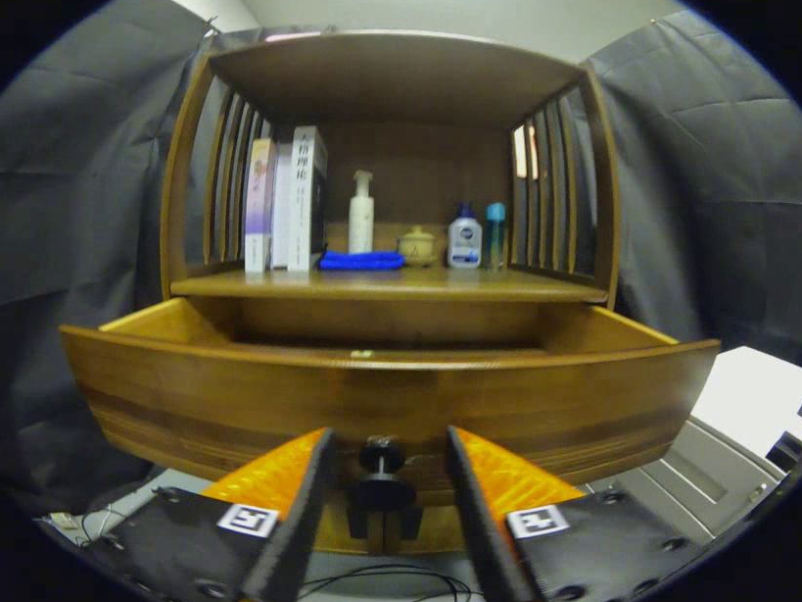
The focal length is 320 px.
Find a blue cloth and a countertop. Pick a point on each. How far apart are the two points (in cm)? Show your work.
Blue cloth: pixel (360, 260), depth ≈ 49.9 cm
Countertop: pixel (391, 284), depth ≈ 36.2 cm
Gap in the image plane ≈ 7.5 cm
Depth gap = 49.9 - 36.2 = 13.7 cm
Distance = sqrt(gap in the image plane^2 + depth gap^2) = sqrt(7.5^2 + 13.7^2) = 15.6 cm
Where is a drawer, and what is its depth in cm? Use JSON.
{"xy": [391, 401], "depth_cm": 15.5}
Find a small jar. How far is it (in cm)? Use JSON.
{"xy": [418, 247], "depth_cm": 56.5}
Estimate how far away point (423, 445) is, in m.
0.162
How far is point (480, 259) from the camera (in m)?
0.582
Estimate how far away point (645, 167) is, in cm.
77.5
